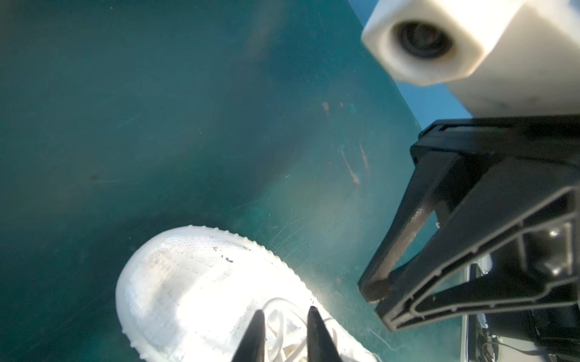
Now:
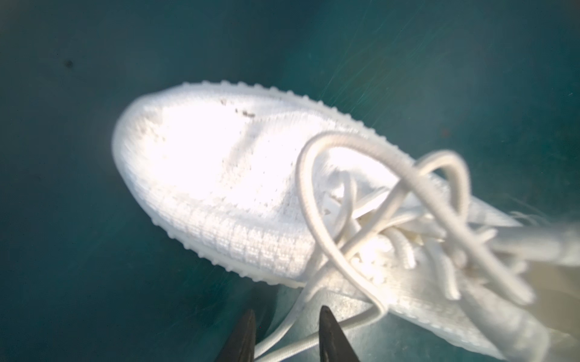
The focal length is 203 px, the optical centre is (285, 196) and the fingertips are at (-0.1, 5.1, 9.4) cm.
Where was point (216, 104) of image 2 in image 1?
[210, 249]
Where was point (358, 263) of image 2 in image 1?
out of view
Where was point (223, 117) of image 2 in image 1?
[212, 259]
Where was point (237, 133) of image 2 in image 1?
[218, 271]
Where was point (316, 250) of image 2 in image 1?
out of view
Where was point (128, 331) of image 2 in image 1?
out of view
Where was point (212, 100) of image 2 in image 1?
[209, 246]
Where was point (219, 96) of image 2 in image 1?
[213, 243]
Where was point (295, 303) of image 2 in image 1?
out of view
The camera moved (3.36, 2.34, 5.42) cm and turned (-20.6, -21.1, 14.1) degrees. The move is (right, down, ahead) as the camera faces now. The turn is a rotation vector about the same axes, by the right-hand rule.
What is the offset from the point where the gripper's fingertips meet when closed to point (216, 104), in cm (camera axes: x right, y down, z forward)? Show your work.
Match in image 1: (210, 249)
Lens distortion: small
Without the rotation = (210, 249) rotated by (20.6, 21.1, -14.1) degrees = (294, 180)
Parallax in x = 294 - 216 = 78 px
Pixels from centre = 294 - 285 = 9 px
Depth = (focal length × move right - pixels from centre × move ahead) / parallax = (203 × 3.36 - 9 × 5.42) / 78 = (682.08 - 48.78) / 78 = 633.3 / 78 = 8.1 cm
Right of the camera ≈ -2.8 cm
Down from the camera ≈ -3.5 cm
From the fingertips = (right, down, depth) - fingertips = (-2.8, -3.5, 8.1) - (-0.1, 5.1, 9.4) = (-2.7, -8.6, -1.3) cm
If I closed now, would that point be between the fingertips? no
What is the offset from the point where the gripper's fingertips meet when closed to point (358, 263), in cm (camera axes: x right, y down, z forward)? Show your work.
Match in image 1: out of view, so can't triangulate
Depth by eye ≈ 8.7 cm
Right of the camera ≈ 3.1 cm
Down from the camera ≈ 2.6 cm
From the fingertips = (right, down, depth) - fingertips = (3.1, 2.6, 8.7) - (-0.1, 5.1, 9.4) = (3.2, -2.5, -0.7) cm
If I closed now, would that point be between the fingertips? no
